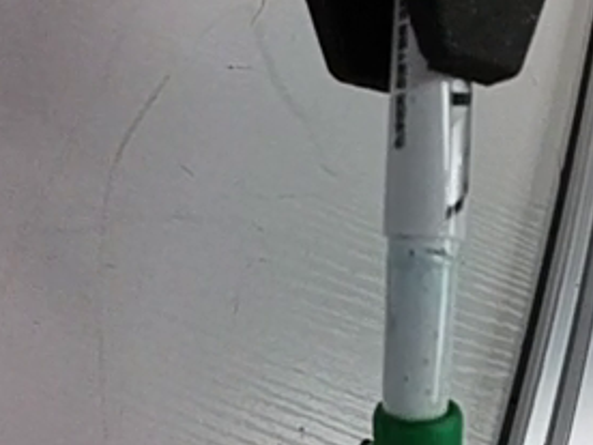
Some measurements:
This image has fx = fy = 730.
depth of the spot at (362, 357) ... 258 mm.
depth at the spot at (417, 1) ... 75 mm.
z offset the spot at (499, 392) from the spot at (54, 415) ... 37 mm.
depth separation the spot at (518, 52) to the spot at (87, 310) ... 161 mm.
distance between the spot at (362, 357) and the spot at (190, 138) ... 102 mm.
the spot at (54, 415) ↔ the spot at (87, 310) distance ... 37 mm.
